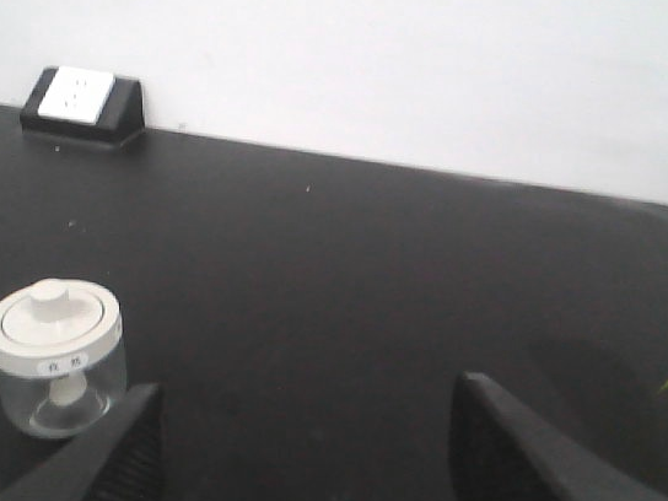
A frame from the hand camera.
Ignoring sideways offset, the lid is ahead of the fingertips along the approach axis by 25 cm.
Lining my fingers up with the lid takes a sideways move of 16 cm left.
